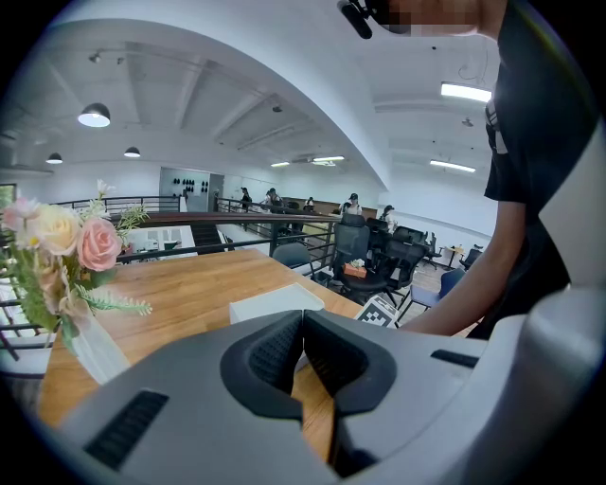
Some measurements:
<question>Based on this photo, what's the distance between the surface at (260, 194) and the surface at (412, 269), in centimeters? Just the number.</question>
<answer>612.5</answer>
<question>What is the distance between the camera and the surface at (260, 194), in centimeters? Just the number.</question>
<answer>611.6</answer>
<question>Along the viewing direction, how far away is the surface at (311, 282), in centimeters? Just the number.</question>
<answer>71.4</answer>
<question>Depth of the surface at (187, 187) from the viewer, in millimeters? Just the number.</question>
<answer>4665</answer>
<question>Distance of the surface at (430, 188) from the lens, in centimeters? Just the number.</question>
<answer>399.4</answer>
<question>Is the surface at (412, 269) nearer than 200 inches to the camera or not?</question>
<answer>yes</answer>
